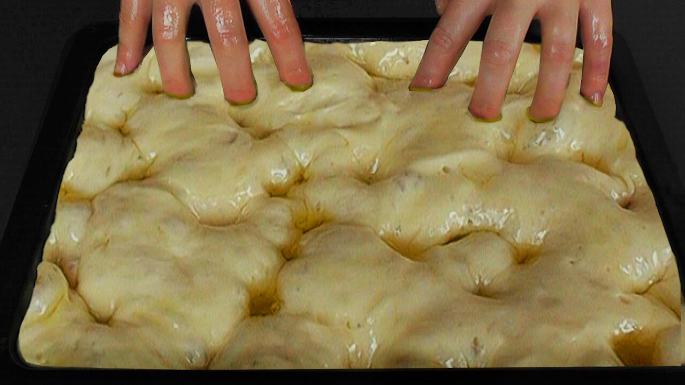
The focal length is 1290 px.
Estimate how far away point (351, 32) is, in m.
0.932
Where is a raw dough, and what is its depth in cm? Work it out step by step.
Position in the image: (350, 228)
Endpoints: (58, 223), (662, 233)
Span in the image = √((662 − 58)² + (233 − 223)²) = 604 px
Real span ≈ 37.0 cm
Distance = focal length × real span / span in the image = 1290 × 37.0 / 604 = 79.0 cm
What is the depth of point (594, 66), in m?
0.865
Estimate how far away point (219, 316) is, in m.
0.745
